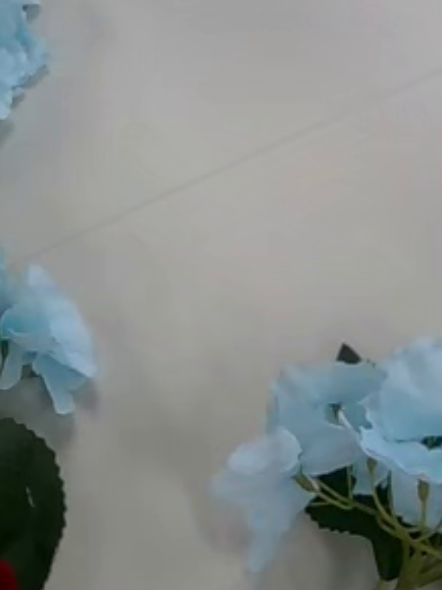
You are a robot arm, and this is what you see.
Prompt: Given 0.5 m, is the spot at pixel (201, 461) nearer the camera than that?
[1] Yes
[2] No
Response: [1] Yes

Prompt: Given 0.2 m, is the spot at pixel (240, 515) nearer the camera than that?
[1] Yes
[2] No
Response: [2] No

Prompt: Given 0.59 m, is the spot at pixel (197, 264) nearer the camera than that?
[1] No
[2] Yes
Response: [2] Yes

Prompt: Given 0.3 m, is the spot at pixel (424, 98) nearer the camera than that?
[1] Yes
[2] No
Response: [2] No

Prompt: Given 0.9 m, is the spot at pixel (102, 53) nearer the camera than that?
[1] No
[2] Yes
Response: [2] Yes

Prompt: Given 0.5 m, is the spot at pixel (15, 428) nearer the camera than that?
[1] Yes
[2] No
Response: [1] Yes

